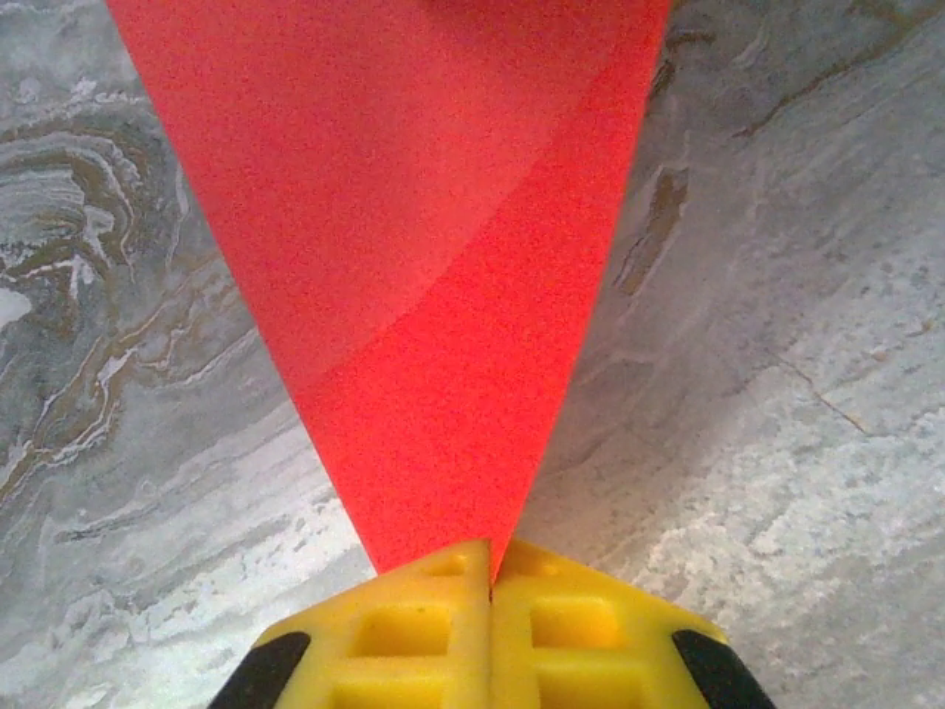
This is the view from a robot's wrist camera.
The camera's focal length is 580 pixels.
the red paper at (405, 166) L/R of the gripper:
Left.
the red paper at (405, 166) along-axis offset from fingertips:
50 mm.
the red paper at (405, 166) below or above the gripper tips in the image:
Above.
